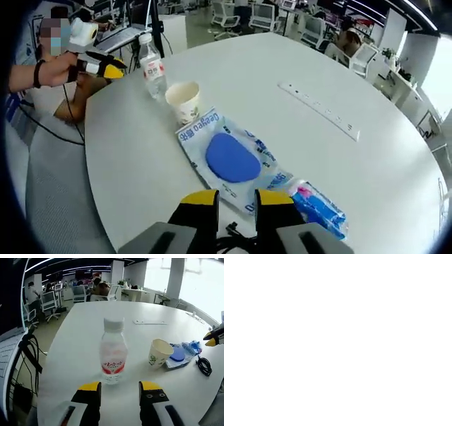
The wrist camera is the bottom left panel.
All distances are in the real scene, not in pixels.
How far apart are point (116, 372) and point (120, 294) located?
3.091 m

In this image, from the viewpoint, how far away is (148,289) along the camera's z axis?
11.285ft

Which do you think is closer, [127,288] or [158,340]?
[158,340]

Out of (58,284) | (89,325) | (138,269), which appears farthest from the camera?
(138,269)

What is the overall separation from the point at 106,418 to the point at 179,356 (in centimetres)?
34.1

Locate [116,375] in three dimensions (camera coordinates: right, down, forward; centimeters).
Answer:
(0.9, 7.2, 18.3)

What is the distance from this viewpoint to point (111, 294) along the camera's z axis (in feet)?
7.151

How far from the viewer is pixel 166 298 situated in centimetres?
228.3

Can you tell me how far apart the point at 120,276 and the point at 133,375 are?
6157 mm

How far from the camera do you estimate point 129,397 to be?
0.188 metres

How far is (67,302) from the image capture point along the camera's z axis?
395.5cm

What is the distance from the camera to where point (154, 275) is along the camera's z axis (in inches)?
112.89

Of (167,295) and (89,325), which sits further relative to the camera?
(167,295)

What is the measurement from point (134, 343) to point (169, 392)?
233 mm

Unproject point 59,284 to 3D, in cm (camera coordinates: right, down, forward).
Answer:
(-196.2, -208.1, 231.0)

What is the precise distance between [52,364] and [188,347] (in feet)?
1.889

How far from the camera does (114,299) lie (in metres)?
2.354

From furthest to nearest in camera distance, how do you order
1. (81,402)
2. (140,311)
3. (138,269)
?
(138,269)
(140,311)
(81,402)

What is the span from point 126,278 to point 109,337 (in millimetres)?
6437

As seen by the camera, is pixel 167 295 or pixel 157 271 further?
pixel 157 271

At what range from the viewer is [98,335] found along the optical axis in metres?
0.393

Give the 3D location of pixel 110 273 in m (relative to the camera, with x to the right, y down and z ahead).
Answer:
(-0.238, -4.568, 4.585)

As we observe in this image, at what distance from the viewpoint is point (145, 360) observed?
28.6 centimetres
